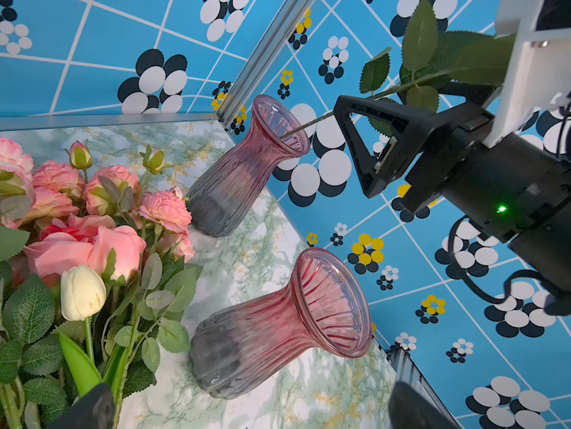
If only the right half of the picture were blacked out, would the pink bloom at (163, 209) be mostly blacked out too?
no
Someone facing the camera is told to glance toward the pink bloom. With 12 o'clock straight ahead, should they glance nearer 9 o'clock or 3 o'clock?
3 o'clock
